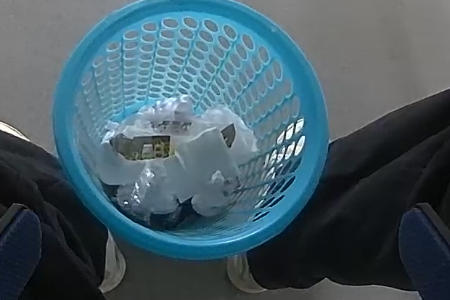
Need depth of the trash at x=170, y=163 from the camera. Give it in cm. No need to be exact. Approximately 54 cm
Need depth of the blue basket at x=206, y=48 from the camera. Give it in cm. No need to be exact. Approximately 55 cm
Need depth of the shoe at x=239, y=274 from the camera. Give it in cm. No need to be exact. Approximately 59 cm
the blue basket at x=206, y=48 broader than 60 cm No
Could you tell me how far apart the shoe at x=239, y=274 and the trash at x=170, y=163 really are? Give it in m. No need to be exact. Approximately 0.20 m
